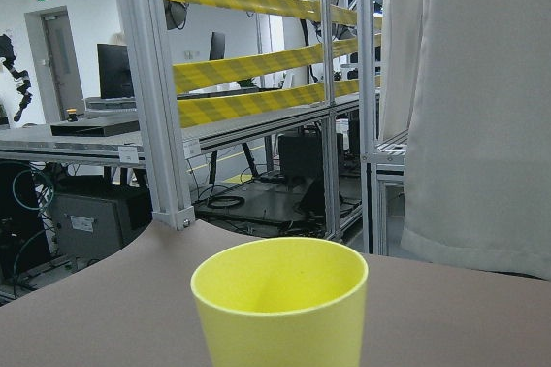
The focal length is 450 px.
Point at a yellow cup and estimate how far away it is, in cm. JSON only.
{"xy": [281, 300], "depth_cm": 23.7}
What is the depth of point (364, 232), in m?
1.084
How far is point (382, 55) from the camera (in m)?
1.137
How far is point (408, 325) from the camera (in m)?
0.315
